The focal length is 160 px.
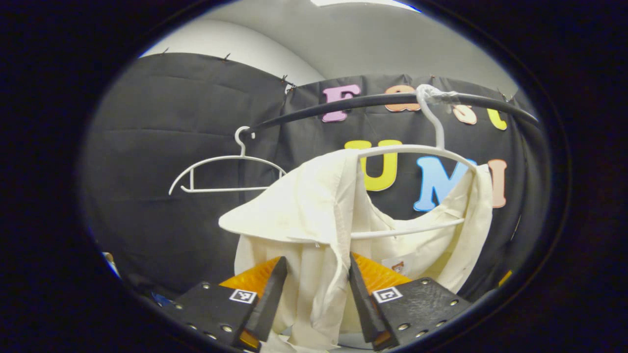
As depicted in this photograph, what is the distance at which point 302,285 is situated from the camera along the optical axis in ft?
0.351

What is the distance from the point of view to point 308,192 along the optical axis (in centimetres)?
10.2

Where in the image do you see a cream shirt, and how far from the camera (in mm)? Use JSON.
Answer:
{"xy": [314, 211], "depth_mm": 93}

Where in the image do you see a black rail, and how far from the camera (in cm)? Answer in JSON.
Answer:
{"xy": [343, 104], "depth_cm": 21.9}

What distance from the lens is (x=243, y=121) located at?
0.958m

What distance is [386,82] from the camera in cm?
83.2

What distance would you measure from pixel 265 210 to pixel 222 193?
928 mm

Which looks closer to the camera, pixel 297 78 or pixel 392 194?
pixel 392 194

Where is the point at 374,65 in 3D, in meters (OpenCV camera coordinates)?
(0.950, -1.985, 1.672)

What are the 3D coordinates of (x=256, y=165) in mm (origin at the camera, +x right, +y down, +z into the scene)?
(-398, -102, 1051)

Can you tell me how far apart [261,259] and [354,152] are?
5.34 inches

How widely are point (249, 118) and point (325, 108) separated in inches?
37.85

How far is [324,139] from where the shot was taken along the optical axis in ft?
3.392

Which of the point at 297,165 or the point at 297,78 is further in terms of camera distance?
the point at 297,78

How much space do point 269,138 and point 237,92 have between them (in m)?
0.496

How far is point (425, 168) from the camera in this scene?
26.83 inches

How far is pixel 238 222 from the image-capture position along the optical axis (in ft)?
0.321

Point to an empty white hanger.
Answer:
(226, 169)

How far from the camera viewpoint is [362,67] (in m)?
1.792

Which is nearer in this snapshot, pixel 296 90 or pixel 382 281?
pixel 382 281
